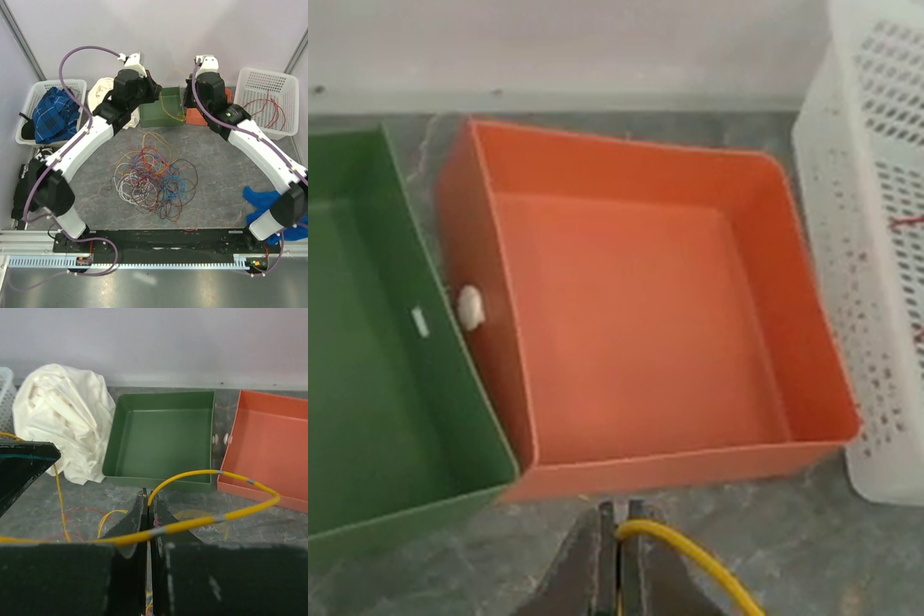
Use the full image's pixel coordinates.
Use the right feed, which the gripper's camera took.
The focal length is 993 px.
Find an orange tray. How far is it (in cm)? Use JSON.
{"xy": [632, 327], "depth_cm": 56.2}
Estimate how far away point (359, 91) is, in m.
0.542
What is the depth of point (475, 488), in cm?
45.5
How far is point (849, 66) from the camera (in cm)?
57.8
